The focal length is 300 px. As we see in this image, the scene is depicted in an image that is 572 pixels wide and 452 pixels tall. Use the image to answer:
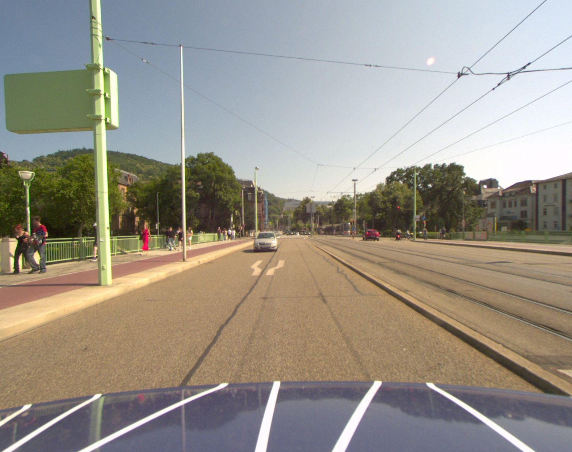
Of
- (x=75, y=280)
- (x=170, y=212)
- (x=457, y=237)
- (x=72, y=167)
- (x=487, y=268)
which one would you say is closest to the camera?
(x=75, y=280)

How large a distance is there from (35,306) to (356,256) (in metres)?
14.3

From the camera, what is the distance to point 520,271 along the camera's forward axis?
10.6 meters

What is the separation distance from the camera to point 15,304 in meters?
6.07

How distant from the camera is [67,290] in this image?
24.5ft

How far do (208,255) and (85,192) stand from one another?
39.4m

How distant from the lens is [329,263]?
46.7 ft

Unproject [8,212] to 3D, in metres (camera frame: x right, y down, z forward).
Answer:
(-41.62, -1.91, 43.46)

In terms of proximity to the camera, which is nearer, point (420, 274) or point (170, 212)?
point (420, 274)

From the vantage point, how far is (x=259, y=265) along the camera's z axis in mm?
14244

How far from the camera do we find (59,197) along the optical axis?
45947 millimetres

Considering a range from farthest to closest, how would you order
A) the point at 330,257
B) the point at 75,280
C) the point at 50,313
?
the point at 330,257, the point at 75,280, the point at 50,313

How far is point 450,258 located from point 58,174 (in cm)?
5416

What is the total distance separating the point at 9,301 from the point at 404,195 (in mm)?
76710

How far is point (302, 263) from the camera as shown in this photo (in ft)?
48.2

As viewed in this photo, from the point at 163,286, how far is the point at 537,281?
11002 mm

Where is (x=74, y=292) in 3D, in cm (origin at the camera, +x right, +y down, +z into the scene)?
(-536, 168, 734)

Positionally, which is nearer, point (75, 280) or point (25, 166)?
point (75, 280)

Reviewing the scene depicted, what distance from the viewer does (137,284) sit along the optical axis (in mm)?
8525

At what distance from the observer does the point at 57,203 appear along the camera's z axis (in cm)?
4790

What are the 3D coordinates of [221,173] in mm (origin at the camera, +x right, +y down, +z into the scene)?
(-14373, -11366, 65426)

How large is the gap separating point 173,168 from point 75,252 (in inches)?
2238

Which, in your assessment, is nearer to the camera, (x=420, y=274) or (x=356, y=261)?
(x=420, y=274)
